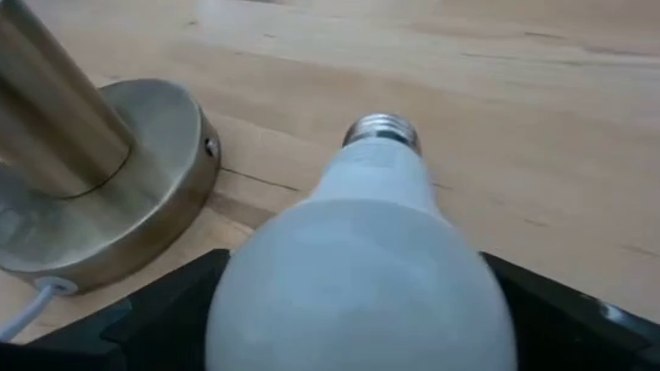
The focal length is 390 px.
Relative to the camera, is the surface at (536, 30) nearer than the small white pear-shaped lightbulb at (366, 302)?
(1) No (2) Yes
1
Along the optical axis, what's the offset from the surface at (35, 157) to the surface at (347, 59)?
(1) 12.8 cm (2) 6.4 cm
2
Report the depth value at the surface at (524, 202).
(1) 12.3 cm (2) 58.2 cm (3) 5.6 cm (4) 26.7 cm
1
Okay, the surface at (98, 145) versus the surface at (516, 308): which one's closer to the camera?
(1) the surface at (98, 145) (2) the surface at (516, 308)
2
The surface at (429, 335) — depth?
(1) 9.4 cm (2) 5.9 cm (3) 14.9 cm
2
